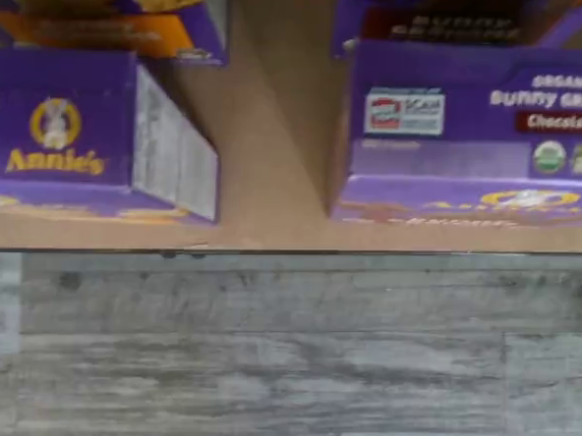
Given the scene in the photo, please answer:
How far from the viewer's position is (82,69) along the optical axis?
19.8 centimetres

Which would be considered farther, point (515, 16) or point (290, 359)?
point (290, 359)

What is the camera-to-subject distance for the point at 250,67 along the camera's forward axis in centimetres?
40.0

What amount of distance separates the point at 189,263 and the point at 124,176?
272mm

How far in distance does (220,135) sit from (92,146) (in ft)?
0.675

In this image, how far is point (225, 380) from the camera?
1.495 feet

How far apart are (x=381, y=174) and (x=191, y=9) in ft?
0.572

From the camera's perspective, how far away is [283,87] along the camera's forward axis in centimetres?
40.0

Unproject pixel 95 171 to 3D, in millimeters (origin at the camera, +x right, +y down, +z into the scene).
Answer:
(-64, -15, 196)

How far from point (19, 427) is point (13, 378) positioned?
0.038 meters

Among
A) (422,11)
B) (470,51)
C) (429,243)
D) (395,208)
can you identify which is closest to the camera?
(470,51)

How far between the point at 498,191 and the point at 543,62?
0.045 metres

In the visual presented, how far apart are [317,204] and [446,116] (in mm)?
207

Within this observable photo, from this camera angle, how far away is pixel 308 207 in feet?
1.298

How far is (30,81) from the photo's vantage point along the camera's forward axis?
198 millimetres

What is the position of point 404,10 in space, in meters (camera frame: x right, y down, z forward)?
(0.060, -0.110, 0.319)

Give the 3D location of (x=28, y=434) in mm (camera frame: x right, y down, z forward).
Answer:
(-202, 166, 457)

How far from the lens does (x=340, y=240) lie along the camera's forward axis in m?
0.394

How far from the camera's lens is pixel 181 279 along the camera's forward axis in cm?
46.3

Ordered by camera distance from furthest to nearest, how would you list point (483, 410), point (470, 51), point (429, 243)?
point (483, 410) > point (429, 243) > point (470, 51)

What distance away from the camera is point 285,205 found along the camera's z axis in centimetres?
39.6

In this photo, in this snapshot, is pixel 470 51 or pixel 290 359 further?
pixel 290 359

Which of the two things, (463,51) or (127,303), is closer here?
(463,51)
